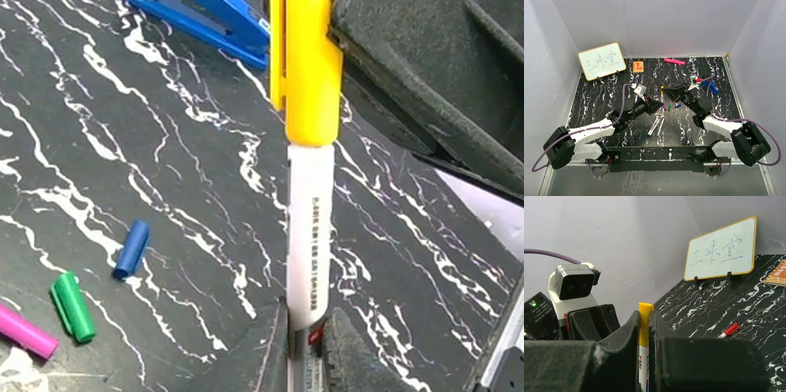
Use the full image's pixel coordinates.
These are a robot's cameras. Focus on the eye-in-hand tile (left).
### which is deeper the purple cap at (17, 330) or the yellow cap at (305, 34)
The purple cap.

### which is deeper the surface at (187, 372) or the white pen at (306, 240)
The surface at (187, 372).

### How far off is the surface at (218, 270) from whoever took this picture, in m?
0.407 m.

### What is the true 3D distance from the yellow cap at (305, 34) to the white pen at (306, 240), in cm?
4.6 cm.

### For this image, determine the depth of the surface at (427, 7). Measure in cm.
11.1 cm.

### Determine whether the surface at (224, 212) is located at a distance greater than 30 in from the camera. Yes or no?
No.

